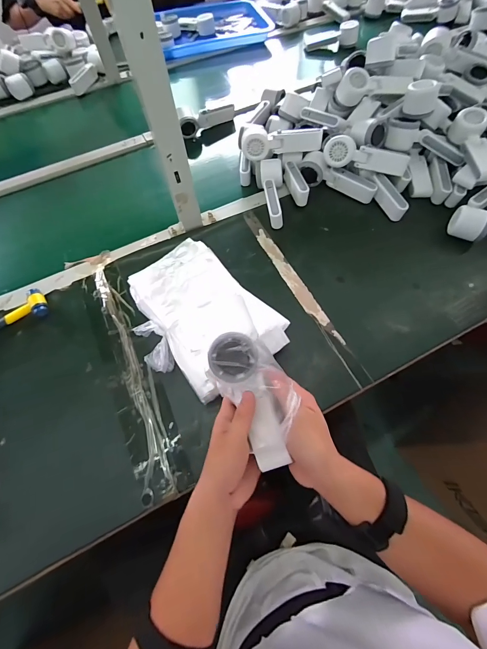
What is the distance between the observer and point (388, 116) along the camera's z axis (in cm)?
58.9

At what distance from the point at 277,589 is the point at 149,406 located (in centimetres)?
30.7

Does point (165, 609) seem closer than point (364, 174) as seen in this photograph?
Yes

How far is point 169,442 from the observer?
462 millimetres

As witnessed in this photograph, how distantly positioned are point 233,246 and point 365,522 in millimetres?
453

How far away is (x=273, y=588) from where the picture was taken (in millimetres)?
477

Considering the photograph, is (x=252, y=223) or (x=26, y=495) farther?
(x=252, y=223)

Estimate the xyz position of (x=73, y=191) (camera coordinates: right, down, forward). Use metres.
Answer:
(-0.461, -0.365, 0.768)

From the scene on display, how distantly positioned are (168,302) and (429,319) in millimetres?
439

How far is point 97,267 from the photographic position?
0.582m

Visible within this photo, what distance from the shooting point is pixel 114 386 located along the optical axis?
497 mm

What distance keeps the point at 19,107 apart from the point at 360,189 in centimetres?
102.9

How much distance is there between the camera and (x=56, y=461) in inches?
18.26

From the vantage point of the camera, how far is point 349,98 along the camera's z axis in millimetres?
604

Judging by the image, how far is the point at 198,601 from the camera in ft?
1.143

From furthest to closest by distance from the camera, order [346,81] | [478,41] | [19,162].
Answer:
[19,162] > [478,41] > [346,81]

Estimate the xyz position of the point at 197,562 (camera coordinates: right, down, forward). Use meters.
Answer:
(-0.050, 0.243, 0.352)

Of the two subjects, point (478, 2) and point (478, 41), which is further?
point (478, 2)

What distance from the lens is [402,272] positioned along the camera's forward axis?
0.553m

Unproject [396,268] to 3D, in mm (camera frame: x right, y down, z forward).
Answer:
(282, -109, 560)

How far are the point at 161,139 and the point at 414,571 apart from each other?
0.609m

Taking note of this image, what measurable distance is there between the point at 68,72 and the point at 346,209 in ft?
3.113

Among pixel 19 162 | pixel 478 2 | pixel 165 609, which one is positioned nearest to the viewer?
pixel 165 609
